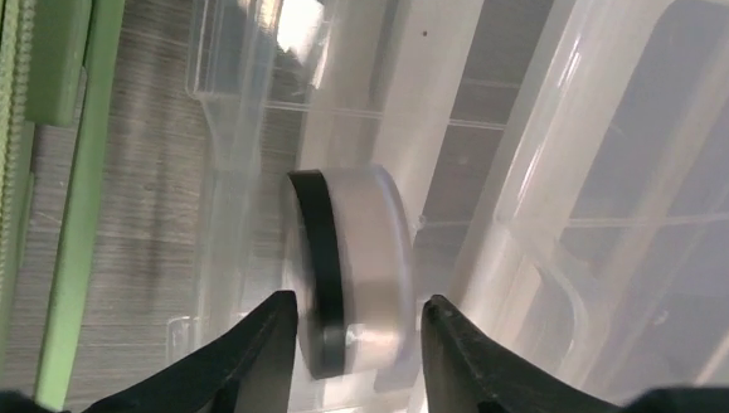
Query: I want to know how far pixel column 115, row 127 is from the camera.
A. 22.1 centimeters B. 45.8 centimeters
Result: A.
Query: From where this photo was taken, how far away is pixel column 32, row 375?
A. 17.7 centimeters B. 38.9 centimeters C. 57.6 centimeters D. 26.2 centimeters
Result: D.
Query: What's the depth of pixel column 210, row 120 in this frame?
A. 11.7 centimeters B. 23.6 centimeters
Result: B.
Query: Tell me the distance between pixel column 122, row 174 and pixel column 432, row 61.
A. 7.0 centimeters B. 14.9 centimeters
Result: B.
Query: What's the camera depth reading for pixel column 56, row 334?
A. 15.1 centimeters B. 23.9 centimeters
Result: A.
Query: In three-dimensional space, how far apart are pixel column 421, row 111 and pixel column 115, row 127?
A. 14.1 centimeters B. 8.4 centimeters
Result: A.
